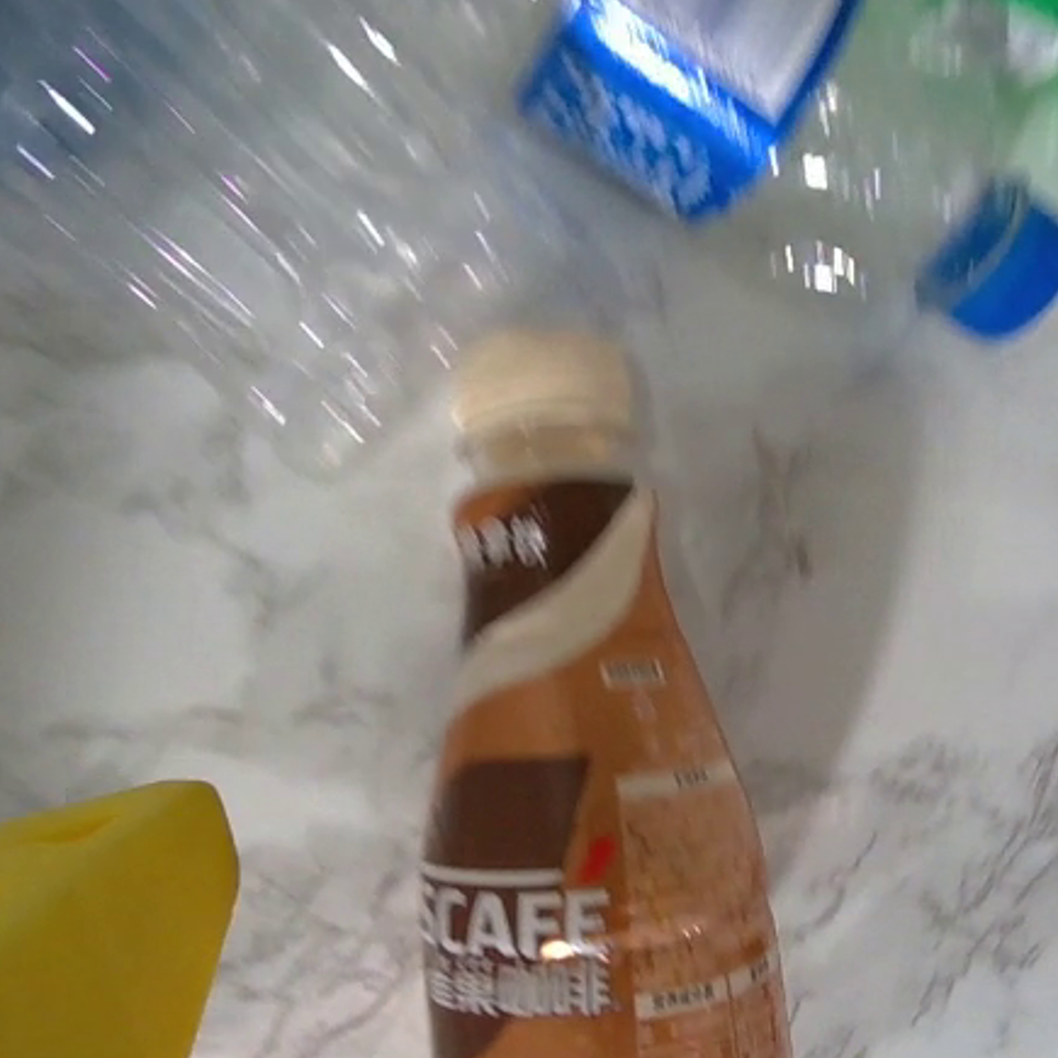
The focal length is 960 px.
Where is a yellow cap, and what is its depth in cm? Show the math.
Position in the image: (521, 375)
Opposite edges: (455, 384), (630, 378)
Apparent size = sqrt((630 - 455)**2 + (384 - 378)**2) = 175 px
True size ~ 3.2 cm
Depth = focal length * true size / apparent size = 960 * 3.2 / 175 = 17.6 cm
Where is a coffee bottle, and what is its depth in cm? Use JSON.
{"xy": [597, 920], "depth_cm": 13.8}
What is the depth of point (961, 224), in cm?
19.7
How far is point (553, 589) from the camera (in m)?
0.156
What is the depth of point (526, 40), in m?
0.198
